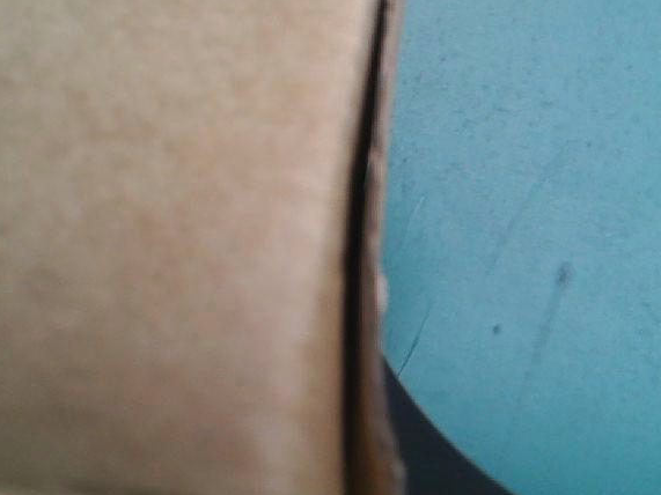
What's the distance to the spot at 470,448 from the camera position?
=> 0.264 meters
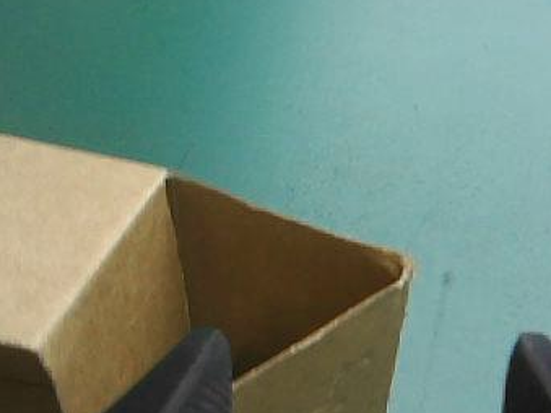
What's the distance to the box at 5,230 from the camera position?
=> 0.285 meters
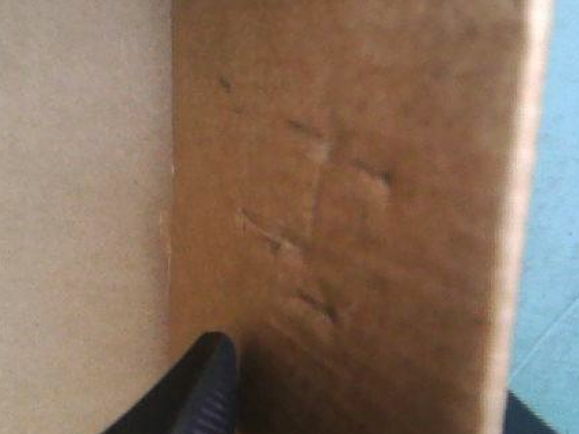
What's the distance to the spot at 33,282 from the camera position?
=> 0.189 meters
